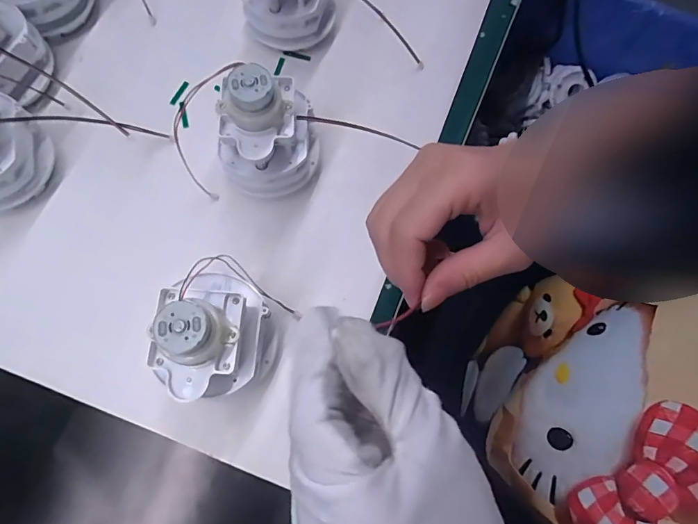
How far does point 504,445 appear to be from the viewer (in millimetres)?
305

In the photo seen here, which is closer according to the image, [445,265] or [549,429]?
[445,265]

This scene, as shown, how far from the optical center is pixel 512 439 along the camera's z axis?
301mm

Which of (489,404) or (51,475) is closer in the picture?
(51,475)

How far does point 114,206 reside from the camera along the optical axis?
300 millimetres

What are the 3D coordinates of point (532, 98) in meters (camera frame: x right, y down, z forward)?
(0.289, -0.258, 0.692)

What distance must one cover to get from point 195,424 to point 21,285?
0.482 feet

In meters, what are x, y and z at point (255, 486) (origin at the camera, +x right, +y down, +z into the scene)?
(-0.054, 0.130, 0.254)

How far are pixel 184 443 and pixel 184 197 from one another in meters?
0.159

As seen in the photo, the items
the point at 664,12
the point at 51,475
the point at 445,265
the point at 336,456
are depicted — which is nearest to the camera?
the point at 336,456

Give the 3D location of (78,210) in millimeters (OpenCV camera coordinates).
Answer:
(-184, -35, 298)

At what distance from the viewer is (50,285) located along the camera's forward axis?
28.6 cm

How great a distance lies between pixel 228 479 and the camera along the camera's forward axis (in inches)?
10.06

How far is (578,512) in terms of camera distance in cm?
24.2

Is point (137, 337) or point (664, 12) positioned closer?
point (137, 337)

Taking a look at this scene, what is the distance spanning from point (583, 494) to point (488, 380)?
11.6 centimetres

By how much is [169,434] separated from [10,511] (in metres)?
0.091

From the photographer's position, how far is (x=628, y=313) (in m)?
0.269

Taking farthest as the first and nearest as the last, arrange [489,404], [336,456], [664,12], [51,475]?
1. [664,12]
2. [489,404]
3. [51,475]
4. [336,456]

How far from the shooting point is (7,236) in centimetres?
29.2

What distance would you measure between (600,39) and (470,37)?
33.1cm

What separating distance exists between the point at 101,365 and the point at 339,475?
0.202 metres

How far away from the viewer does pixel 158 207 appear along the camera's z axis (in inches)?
11.87
